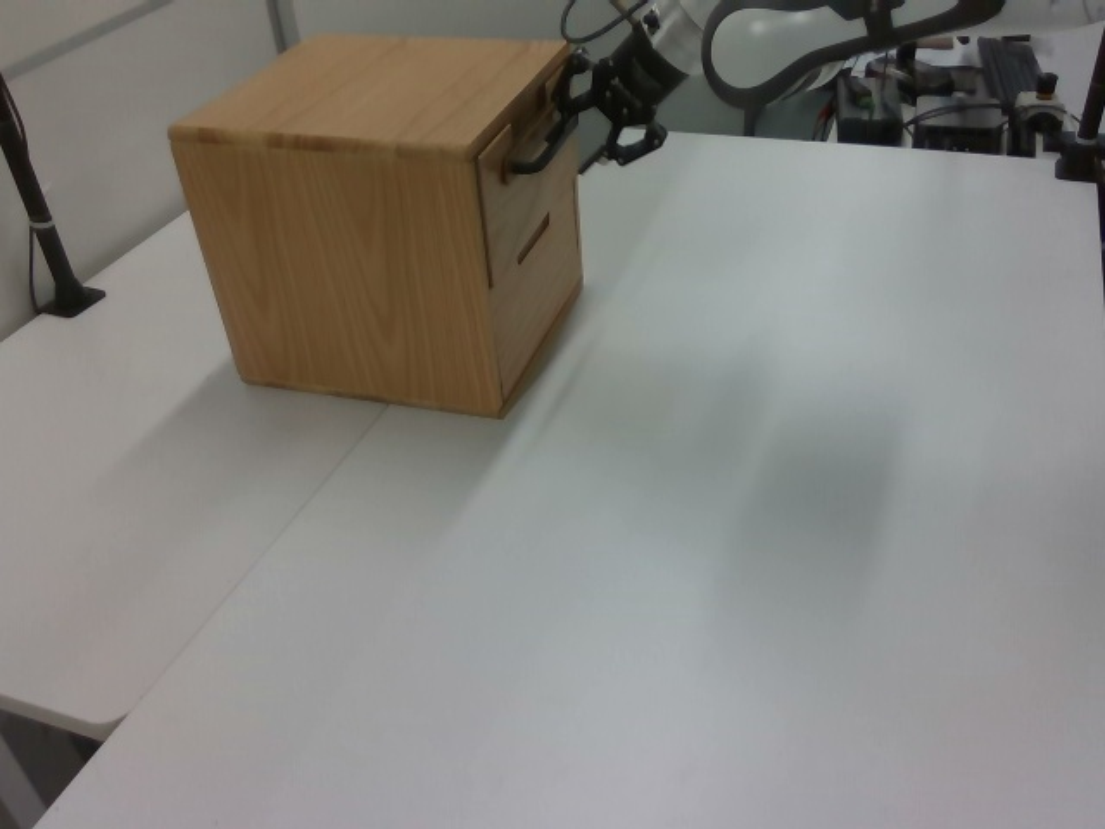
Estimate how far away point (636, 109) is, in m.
1.14
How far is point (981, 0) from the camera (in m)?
0.85
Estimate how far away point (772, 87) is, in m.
0.94
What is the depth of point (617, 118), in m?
1.15
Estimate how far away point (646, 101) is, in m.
1.11
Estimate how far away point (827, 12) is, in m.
0.89
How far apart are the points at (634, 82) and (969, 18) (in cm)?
34.9
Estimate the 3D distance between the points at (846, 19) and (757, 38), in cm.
7.6
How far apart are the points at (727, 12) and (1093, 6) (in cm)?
29.5
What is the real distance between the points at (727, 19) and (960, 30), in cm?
19.4
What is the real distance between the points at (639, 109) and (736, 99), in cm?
20.0
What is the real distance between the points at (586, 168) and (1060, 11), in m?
0.51
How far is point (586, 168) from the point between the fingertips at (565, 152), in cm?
3.2
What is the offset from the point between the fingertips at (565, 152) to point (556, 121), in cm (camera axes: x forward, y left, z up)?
-2.9, 1.0, 2.8
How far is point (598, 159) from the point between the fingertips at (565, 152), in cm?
4.2
